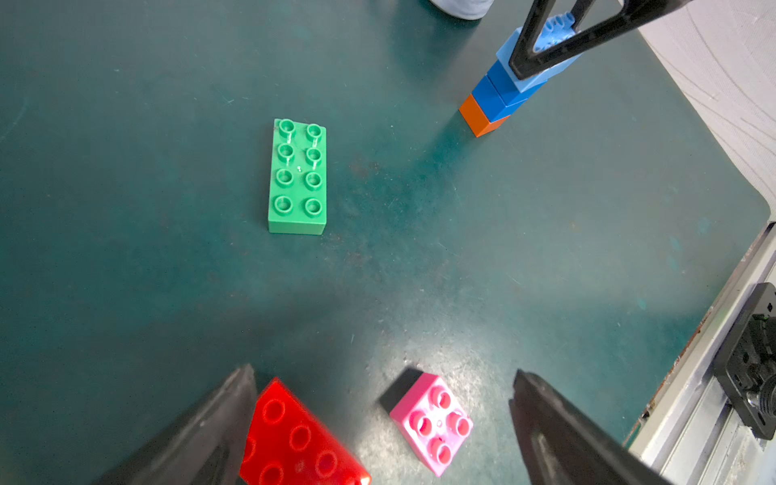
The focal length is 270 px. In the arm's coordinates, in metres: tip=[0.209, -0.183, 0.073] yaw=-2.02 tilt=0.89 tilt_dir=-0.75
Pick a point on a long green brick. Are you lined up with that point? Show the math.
Long green brick: at (297, 180)
Going straight down, the gripper lands at: (346, 374)
Gap right in the picture ≈ -0.037 m
Gap up in the picture ≈ 0.098 m
Picture right, in the arm's axes = (cos(yaw), sin(yaw)) = (cos(-2.02), sin(-2.02)) = (-0.434, -0.901)
Picture up, in the arm's axes = (-sin(yaw), cos(yaw)) = (0.901, -0.434)
Move = gap right * picture right + gap up * picture up = -0.037 * (-0.434, -0.901) + 0.098 * (0.901, -0.434) = (0.104, -0.009) m
New position = tip + move = (0.209, -0.183) + (0.104, -0.009) = (0.313, -0.192) m
Length of the move = sqrt(0.104^2 + (-0.009)^2) = 0.104 m
Lined up (within 0.02 m)? 0.104 >= 0.02, so no
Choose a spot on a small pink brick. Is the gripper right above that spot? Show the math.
Small pink brick: at (429, 416)
Going straight down, the gripper lands at: (346, 374)
Gap right in the picture ≈ 0.040 m
Gap up in the picture ≈ -0.018 m
Picture right, in the arm's axes = (cos(yaw), sin(yaw)) = (cos(-2.02), sin(-2.02)) = (-0.434, -0.901)
Picture up, in the arm's axes = (-sin(yaw), cos(yaw)) = (0.901, -0.434)
Move = gap right * picture right + gap up * picture up = 0.040 * (-0.434, -0.901) + (-0.018) * (0.901, -0.434) = (-0.034, -0.028) m
New position = tip + move = (0.209, -0.183) + (-0.034, -0.028) = (0.175, -0.211) m
Length of the move = sqrt((-0.034)^2 + (-0.028)^2) = 0.044 m
Lined up (within 0.02 m)? 0.044 >= 0.02, so no
